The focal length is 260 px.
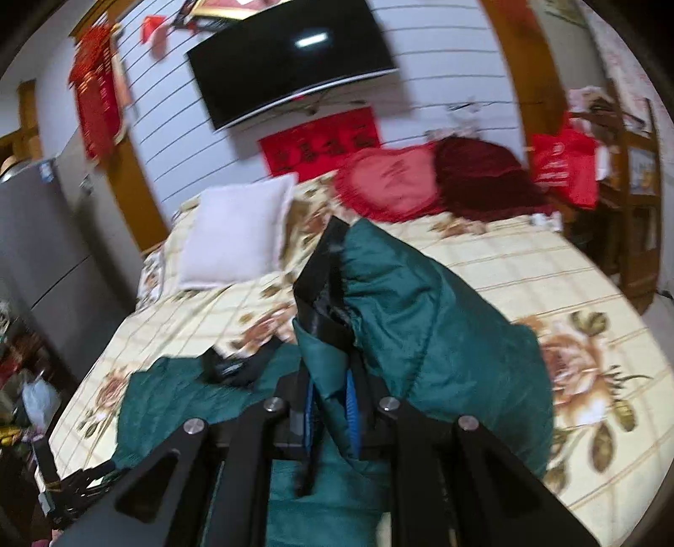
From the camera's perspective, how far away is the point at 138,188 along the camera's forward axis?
1043 mm

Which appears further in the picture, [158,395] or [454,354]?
[158,395]

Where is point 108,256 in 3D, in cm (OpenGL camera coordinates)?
(-154.6, 21.7, -133.7)

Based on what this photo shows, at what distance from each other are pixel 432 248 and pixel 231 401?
518 mm

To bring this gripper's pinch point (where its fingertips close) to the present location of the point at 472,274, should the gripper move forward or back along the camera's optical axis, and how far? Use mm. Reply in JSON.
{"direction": "forward", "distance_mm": 312}

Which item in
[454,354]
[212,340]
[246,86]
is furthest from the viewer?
[246,86]

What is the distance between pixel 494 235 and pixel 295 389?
25.17 inches

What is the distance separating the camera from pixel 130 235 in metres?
1.230

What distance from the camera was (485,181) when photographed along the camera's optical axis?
742mm

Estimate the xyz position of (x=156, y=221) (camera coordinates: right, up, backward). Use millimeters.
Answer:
(-918, 358, -1149)

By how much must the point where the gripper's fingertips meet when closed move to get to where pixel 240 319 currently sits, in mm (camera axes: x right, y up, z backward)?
(-196, -38, -435)

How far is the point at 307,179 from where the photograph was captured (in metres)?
1.013

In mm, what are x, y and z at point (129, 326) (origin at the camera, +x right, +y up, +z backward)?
(-678, -135, -697)

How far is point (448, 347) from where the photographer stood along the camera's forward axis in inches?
4.12

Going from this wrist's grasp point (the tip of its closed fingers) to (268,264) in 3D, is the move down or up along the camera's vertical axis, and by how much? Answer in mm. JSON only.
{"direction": "up", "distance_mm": 106}

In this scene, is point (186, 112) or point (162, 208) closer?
point (186, 112)

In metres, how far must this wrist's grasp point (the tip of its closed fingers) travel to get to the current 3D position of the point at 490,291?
0.389

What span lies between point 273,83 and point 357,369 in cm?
98.5

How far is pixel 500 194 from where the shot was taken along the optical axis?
69.5cm

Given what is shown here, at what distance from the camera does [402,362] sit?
108 mm

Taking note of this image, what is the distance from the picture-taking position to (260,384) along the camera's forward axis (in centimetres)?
34.1

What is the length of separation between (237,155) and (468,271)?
1001mm

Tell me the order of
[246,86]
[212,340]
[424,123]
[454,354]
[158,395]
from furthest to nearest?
1. [424,123]
2. [246,86]
3. [212,340]
4. [158,395]
5. [454,354]

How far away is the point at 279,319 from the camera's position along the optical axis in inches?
20.22

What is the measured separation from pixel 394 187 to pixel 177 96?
3.501ft

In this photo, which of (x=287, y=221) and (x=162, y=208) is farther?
(x=162, y=208)

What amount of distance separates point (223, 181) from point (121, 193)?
2.299ft
